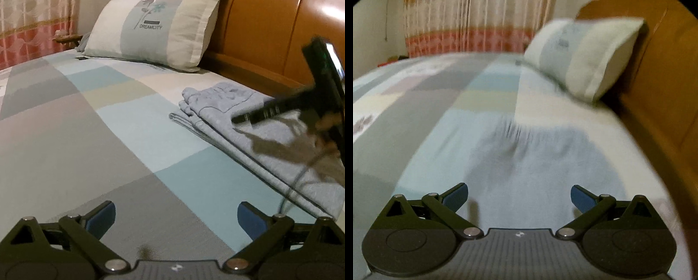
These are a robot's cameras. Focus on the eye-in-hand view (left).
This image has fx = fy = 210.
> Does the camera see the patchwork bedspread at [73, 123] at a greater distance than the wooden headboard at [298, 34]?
No
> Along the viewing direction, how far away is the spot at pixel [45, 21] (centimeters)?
161.4 cm.
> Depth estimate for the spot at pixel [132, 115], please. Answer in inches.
The depth is 16.0 in.
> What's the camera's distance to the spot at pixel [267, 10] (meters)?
0.534 m, roughly.
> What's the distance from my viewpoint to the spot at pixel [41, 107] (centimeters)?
42.8 cm from the camera.
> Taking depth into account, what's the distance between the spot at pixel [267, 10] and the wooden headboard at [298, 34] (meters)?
Looks like 0.139 m.
